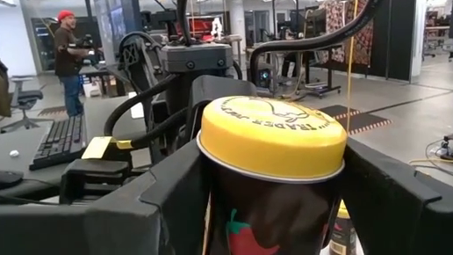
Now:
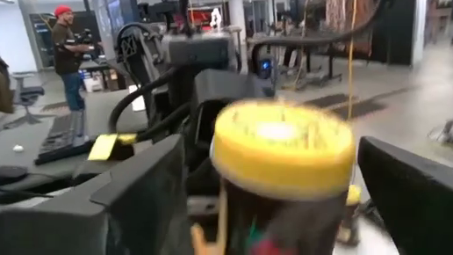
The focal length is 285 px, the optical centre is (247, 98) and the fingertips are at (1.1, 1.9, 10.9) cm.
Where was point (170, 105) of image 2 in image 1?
[168, 113]
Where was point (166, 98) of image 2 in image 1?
[164, 107]
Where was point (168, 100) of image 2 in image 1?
[166, 109]
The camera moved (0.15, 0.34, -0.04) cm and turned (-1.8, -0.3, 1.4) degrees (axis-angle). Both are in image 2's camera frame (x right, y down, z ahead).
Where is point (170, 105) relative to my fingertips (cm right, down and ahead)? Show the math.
Same point in image 1: (168, 113)
Lens distortion: small
Without the rotation = (168, 113) rotated by (1.8, 0.3, -1.4) degrees = (170, 106)
Shift in y = 106 - 105 = 1 px, too small to triangulate
Estimated depth: about 25.8 cm
Right of the camera = (x - centre x) * depth / focal length = (170 - 247) * 25.8 / 285 = -7.0 cm
Down from the camera = (y - centre y) * depth / focal length = (105 - 98) * 25.8 / 285 = 0.6 cm
From the fingertips = (right, down, depth) - fingertips = (-7.0, 0.6, 25.8) - (1.1, 1.9, 10.9) = (-8.1, -1.3, 14.9) cm
Would the fingertips close on that exact spot? no
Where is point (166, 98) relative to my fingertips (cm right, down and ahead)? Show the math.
Same point in image 1: (164, 107)
Lens distortion: small
Without the rotation = (164, 107) rotated by (1.8, 0.3, -1.4) degrees = (166, 100)
Shift in y = 100 - 98 = 2 px, too small to triangulate
Estimated depth: about 26.5 cm
Right of the camera = (x - centre x) * depth / focal length = (166 - 247) * 26.5 / 285 = -7.5 cm
Down from the camera = (y - centre y) * depth / focal length = (98 - 98) * 26.5 / 285 = 0.0 cm
From the fingertips = (right, down, depth) - fingertips = (-7.5, 0.0, 26.5) - (1.1, 1.9, 10.9) = (-8.6, -1.9, 15.6) cm
Would the fingertips close on that exact spot? no
